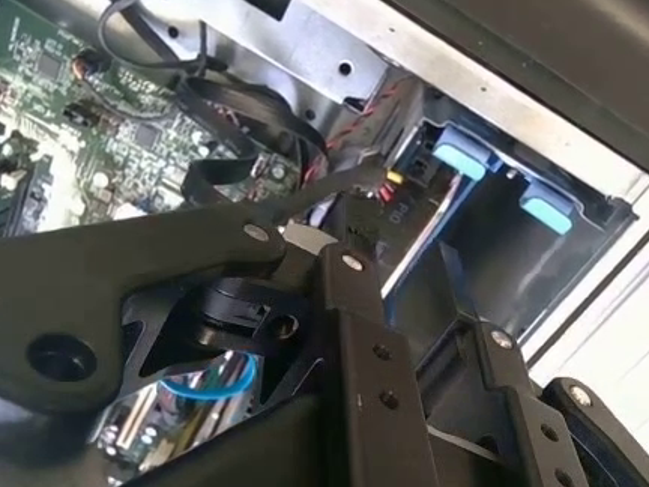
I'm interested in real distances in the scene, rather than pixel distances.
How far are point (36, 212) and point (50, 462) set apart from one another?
33.0 cm

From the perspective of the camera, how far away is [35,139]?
34.6 centimetres

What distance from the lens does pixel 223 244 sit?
0.337ft

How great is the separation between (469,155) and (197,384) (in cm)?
19.0

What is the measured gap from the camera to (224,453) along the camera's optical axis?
0.071m

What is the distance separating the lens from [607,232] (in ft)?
0.586

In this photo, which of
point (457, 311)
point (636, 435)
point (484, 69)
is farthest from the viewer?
point (636, 435)

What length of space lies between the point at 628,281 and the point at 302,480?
0.342 metres

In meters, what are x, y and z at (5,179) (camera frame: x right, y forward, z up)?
(-0.173, 0.338, 0.034)

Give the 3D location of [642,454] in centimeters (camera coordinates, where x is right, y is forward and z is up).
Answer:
(5.6, 9.9, -3.7)

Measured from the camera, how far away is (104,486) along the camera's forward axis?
0.070 meters

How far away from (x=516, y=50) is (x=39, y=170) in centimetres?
29.4

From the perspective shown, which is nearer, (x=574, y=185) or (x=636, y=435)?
(x=574, y=185)

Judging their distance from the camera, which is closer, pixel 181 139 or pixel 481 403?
pixel 481 403

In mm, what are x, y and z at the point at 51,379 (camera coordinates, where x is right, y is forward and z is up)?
(-30, 68, -15)

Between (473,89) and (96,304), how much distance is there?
0.370 ft

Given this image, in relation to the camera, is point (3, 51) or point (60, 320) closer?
point (60, 320)

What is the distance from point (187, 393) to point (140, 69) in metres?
0.170

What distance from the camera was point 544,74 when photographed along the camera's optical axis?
0.150 meters

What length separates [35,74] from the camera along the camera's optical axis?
330mm

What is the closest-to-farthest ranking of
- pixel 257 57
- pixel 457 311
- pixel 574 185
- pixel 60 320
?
pixel 60 320 → pixel 457 311 → pixel 574 185 → pixel 257 57

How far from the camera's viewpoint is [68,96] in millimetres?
333

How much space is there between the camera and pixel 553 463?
0.268ft
